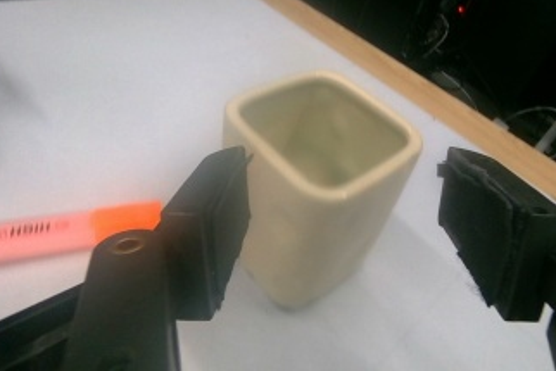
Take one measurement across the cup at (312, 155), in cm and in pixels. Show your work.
Real span ≈ 12.3 cm
Endpoints: (241, 262), (357, 88)
Span in the image = √((357 − 241)² + (262 − 88)²) = 209 px
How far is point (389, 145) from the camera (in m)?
0.209
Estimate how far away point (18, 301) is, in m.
0.201
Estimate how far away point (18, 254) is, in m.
0.208
